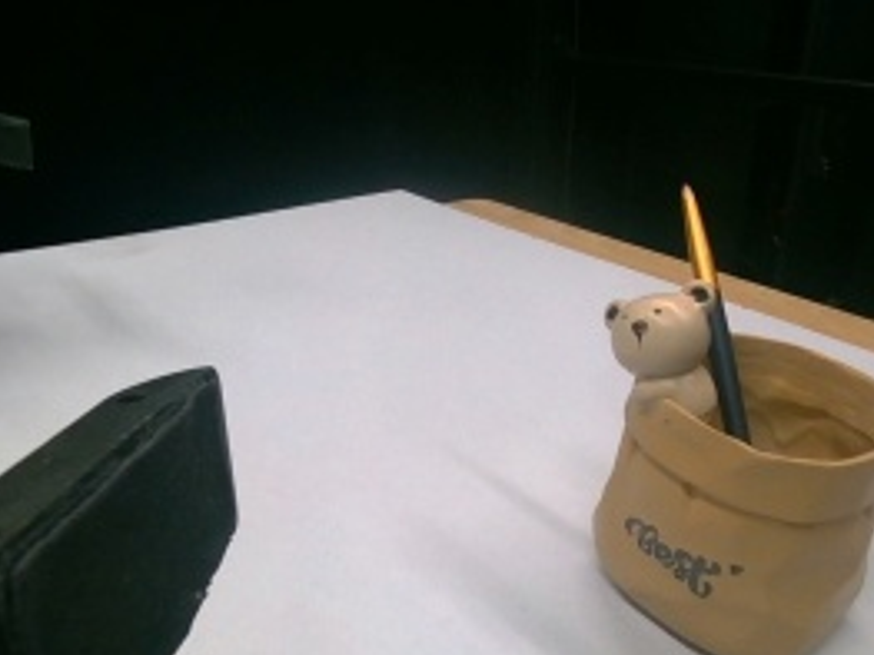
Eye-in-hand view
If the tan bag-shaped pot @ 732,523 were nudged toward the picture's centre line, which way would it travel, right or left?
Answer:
left
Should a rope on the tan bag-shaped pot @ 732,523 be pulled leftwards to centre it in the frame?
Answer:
yes
